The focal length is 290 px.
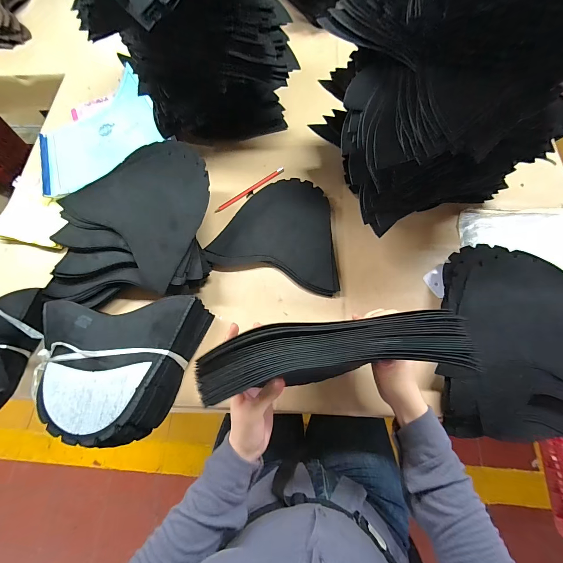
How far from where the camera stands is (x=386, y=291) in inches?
20.51

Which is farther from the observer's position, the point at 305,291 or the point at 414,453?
the point at 305,291

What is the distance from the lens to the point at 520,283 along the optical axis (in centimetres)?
43.8

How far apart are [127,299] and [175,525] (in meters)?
0.372

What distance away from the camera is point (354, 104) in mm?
367

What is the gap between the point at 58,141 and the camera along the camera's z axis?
0.651 metres

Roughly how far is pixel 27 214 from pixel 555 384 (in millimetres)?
985

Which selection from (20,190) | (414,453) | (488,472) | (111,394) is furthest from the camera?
(488,472)

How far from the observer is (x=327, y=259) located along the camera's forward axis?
530mm

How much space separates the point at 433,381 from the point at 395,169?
1.113ft

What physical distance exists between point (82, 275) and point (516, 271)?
72.8 cm

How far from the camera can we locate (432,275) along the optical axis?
52.7 cm

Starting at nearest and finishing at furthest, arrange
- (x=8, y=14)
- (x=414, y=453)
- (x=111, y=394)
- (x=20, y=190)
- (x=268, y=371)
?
(x=268, y=371), (x=414, y=453), (x=111, y=394), (x=20, y=190), (x=8, y=14)

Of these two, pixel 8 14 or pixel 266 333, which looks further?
pixel 8 14

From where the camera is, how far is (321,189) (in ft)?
1.896

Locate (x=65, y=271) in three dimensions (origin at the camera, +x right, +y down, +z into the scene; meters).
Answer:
(-0.382, -0.018, 0.507)

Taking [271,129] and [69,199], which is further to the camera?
[271,129]

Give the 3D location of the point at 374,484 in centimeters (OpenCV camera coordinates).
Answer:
(16.2, 35.4, 50.1)

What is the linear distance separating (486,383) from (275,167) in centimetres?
55.6

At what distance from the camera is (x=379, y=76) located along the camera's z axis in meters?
0.384

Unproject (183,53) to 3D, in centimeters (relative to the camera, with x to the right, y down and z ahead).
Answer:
(-17.5, -40.7, 51.3)

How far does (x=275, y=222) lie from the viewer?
0.562 meters

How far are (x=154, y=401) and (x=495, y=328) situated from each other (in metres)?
0.520
